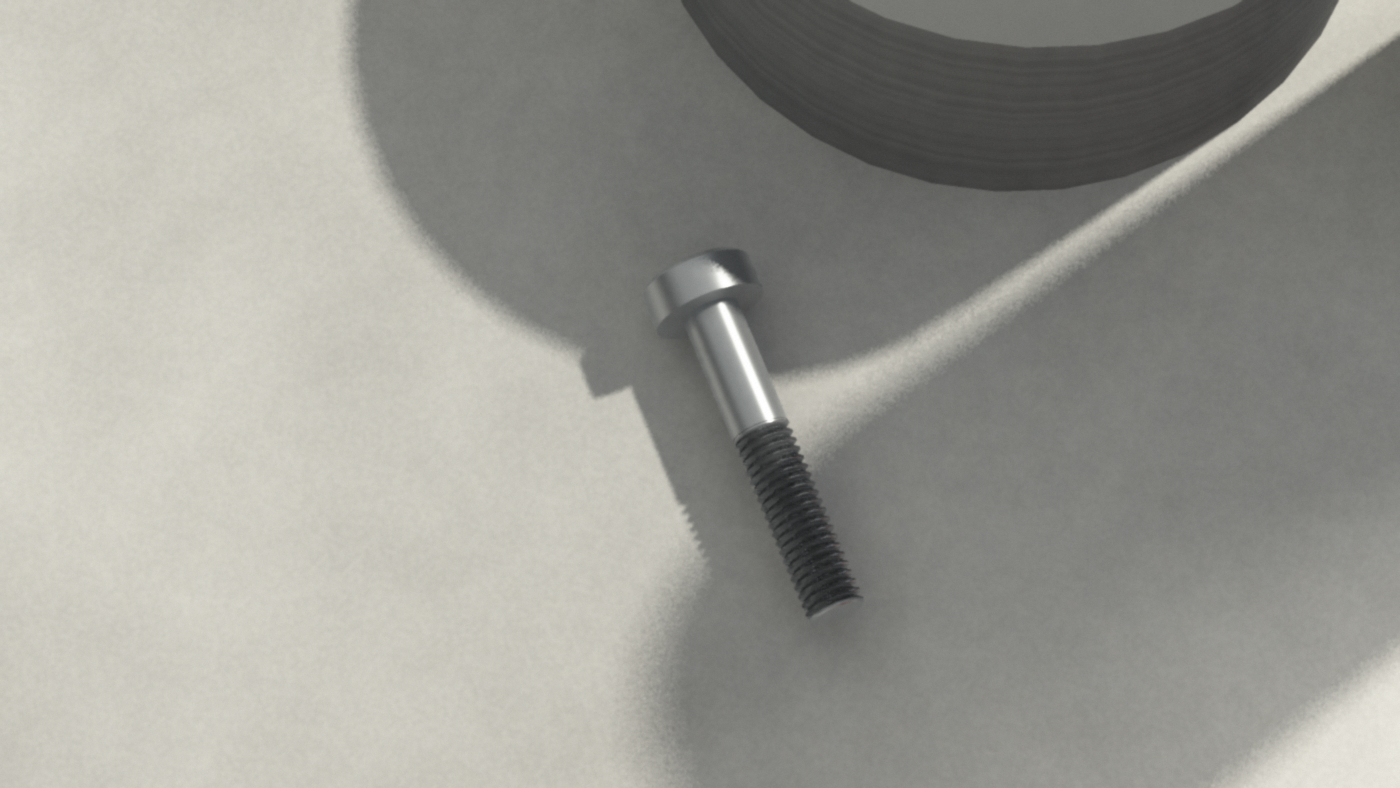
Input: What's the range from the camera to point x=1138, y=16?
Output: 0.457m
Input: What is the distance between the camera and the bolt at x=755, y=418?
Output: 0.479m
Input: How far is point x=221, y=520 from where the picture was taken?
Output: 0.487m
